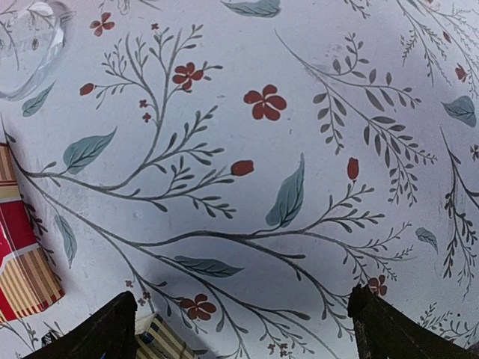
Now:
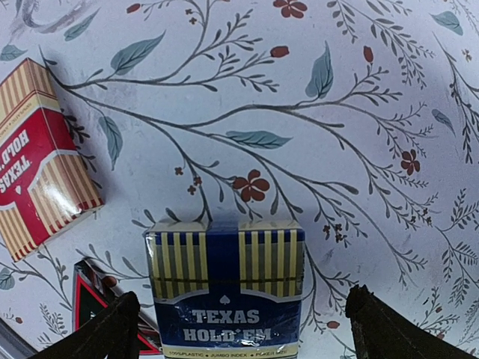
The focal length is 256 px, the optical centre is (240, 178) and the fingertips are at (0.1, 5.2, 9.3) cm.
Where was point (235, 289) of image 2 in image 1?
out of view
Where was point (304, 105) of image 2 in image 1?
[262, 235]
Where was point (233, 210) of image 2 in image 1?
[179, 324]
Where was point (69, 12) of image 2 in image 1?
[27, 79]
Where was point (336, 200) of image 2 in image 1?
[284, 324]
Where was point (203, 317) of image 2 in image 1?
out of view
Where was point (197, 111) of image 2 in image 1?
[147, 230]
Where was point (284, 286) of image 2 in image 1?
out of view
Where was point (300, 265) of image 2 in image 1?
out of view
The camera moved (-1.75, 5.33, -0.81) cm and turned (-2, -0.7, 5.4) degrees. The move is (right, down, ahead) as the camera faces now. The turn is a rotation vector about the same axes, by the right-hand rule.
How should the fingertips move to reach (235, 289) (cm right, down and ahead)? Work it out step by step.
In image 1: out of view, so can't triangulate
Estimated depth ≈ 9.7 cm
Right of the camera ≈ -0.2 cm
Down from the camera ≈ 4.5 cm
Offset = (right, down, depth) - fingertips = (-0.2, 4.5, 9.7) - (0.1, 5.2, 9.3) = (-0.3, -0.7, 0.4) cm
Between the fingers? maybe
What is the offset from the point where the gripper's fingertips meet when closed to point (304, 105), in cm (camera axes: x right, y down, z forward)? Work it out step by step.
In image 1: (262, 235)
Lens distortion: small
Corrected for the turn = (262, 235) rotated by (2, 0.7, -5.4) degrees = (270, 223)
Shift in y = 223 - 105 = 118 px
Pixels from centre = 223 - 178 = 45 px
Depth = (focal length · move down - pixels from centre · move ahead) / shift = (256 · 5.33 - 45 · (-0.81)) / 118 = (1364.48 - (-36.45)) / 118 = 1400.93 / 118 = 11.9 cm
Right of the camera ≈ 3.1 cm
Down from the camera ≈ -3.5 cm
Offset = (right, down, depth) - fingertips = (3.1, -3.5, 11.9) - (0.1, 5.2, 9.3) = (3.0, -8.7, 2.6) cm
Between the fingers? no
